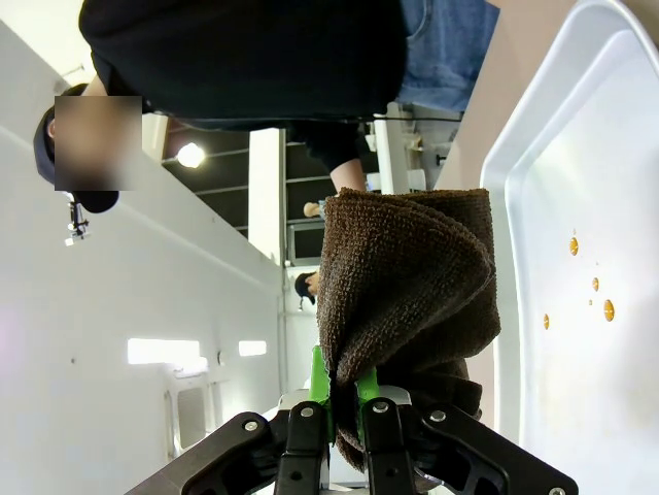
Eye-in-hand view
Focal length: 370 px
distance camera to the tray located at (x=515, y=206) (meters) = 0.351
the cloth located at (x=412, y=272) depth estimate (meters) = 0.111
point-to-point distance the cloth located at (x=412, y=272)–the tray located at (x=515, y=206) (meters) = 0.296
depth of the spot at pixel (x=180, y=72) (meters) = 0.517
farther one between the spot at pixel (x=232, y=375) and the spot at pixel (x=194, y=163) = spot at pixel (x=194, y=163)
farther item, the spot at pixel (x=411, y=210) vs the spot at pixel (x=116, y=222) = spot at pixel (x=116, y=222)
